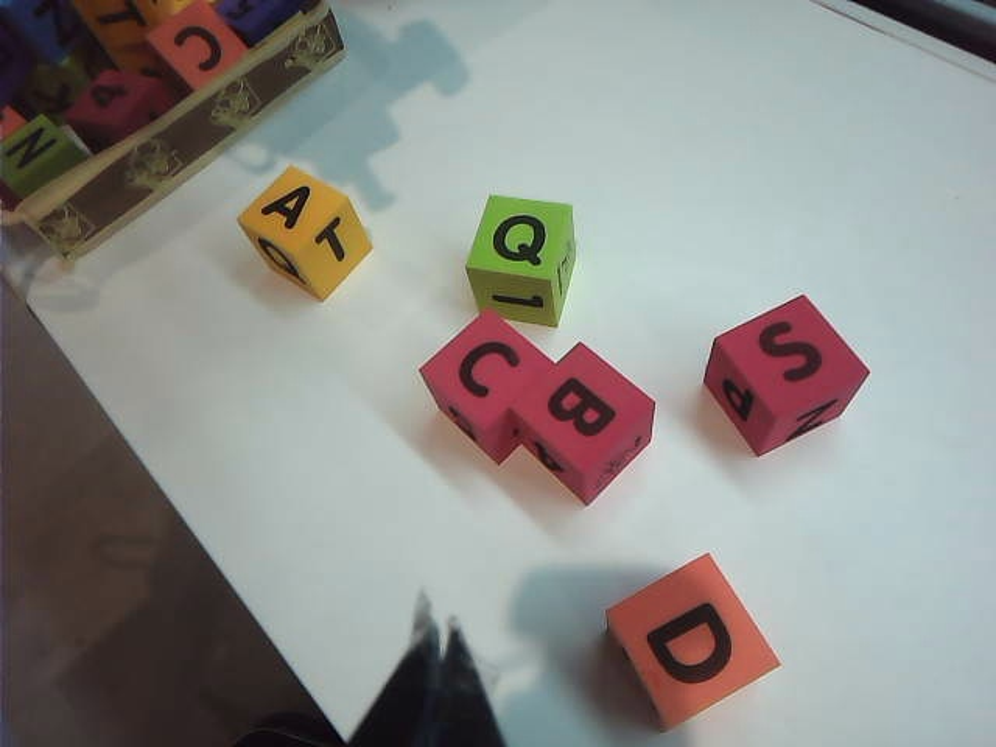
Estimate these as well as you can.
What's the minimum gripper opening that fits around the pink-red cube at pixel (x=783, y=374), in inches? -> Approximately 2.7 in
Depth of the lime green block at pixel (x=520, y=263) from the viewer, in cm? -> Approximately 38.8 cm
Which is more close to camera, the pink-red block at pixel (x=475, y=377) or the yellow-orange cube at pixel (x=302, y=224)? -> The pink-red block
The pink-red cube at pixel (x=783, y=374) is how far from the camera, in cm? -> Approximately 33.6 cm
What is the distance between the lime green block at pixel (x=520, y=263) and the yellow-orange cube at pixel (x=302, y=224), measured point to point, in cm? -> Approximately 13.5 cm
